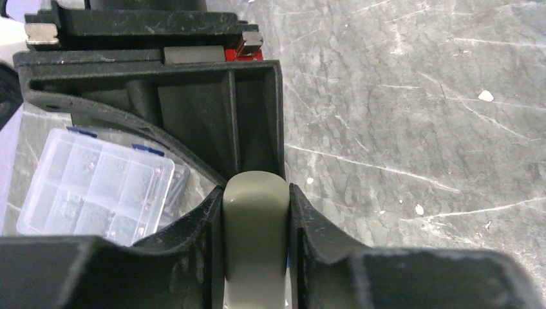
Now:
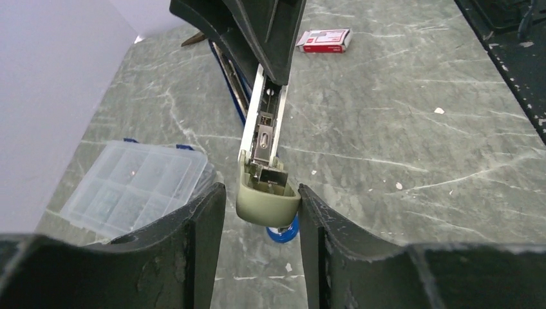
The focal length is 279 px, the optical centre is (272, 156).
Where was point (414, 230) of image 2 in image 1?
hidden
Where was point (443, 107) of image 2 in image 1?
[493, 91]
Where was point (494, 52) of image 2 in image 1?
out of view
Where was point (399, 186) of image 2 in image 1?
[420, 210]
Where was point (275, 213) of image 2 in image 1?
moved
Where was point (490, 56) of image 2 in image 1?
out of view
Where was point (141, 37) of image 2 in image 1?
out of view
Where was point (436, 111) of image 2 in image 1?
[481, 96]
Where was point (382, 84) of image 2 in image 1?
[406, 43]
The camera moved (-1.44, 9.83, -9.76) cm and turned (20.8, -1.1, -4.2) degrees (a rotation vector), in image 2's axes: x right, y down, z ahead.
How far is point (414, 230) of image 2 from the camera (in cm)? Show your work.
Match in image 1: hidden, so can't triangulate
Depth by eye ~ 26.1 cm
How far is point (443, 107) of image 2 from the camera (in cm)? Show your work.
Match in image 1: (493, 91)
Lens distortion: small
Corrected for the turn = (493, 91) rotated by (-20.8, 1.1, 4.2) degrees = (501, 210)
Parallax in y = 210 - 107 = 103 px
Pixels from centre = 210 - 156 = 54 px
Depth = (focal length * move down - pixels from centre * move ahead) / parallax = (279 * 9.83 - 54 * (-9.76)) / 103 = (2742.57 - (-527.04)) / 103 = 3269.61 / 103 = 31.7 cm
